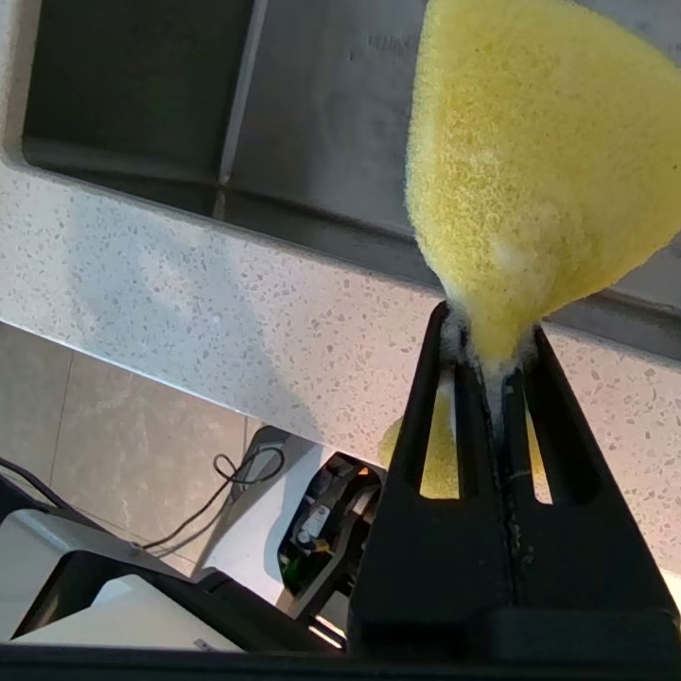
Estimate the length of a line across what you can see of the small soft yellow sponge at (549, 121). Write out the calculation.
Real size ≈ 4.8 cm
Opposite edges: (413, 224), (650, 46)
Apparent size = √((650 - 413)² + (224 - 46)²) = 296 px
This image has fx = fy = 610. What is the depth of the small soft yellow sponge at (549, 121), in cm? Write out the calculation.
Depth = focal length · real size / apparent size = 610 · 4.8 / 296 = 9.9 cm
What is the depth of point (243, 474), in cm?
112.5
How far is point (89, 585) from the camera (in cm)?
42.1
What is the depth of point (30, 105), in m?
0.395
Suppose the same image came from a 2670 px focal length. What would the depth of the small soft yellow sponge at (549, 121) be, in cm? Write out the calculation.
Depth = focal length · real size / apparent size = 2670 · 4.8 / 296 = 43.3 cm
